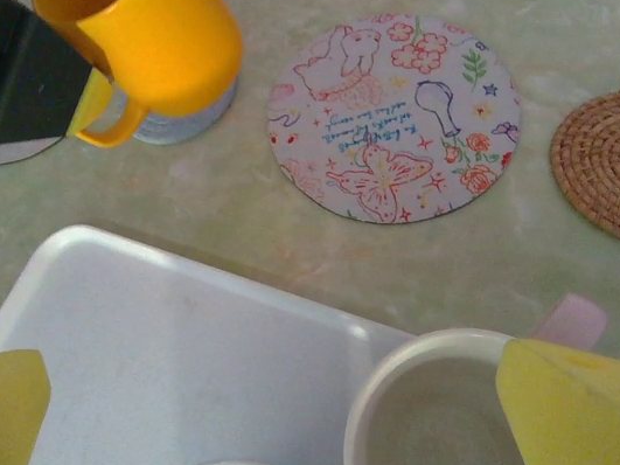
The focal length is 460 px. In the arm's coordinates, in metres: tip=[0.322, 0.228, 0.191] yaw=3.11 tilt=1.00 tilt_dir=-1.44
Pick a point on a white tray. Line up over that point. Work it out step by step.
White tray: at (186, 363)
Going straight down, the gripper lands at: (355, 425)
Gap right in the image ≈ -0.096 m
Gap up in the image ≈ 0.035 m
Image right, in the arm's axes = (cos(yaw), sin(yaw)) = (cos(3.11), sin(3.11)) = (-1.000, 0.032)
Image up, in the arm's axes = (-sin(yaw), cos(yaw)) = (-0.032, -1.000)
Move = gap right · image right + gap up · image up = -0.096 · (-1.000, 0.032) + 0.035 · (-0.032, -1.000) = (0.095, -0.038) m
Goal = tip + move = (0.322, 0.228) + (0.095, -0.038) = (0.417, 0.190) m
Distance to move = √(0.095² + (-0.038)²) = 0.102 m
Lined up already (within 0.02 m)? 0.102 ≥ 0.02, so no
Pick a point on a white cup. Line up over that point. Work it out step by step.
White cup: at (427, 410)
Going straight down, the gripper lands at: (355, 425)
Gap right in the image ≈ 0.037 m
Gap up in the image ≈ 0.004 m
Image right, in the arm's axes = (cos(yaw), sin(yaw)) = (cos(3.11), sin(3.11)) = (-1.000, 0.032)
Image up, in the arm's axes = (-sin(yaw), cos(yaw)) = (-0.032, -1.000)
Move = gap right · image right + gap up · image up = 0.037 · (-1.000, 0.032) + 0.004 · (-0.032, -1.000) = (-0.037, -0.003) m
Goal = tip + move = (0.322, 0.228) + (-0.037, -0.003) = (0.285, 0.225) m
Distance to move = √((-0.037)² + (-0.003)²) = 0.037 m
Lined up already (within 0.02 m)? 0.037 ≥ 0.02, so no
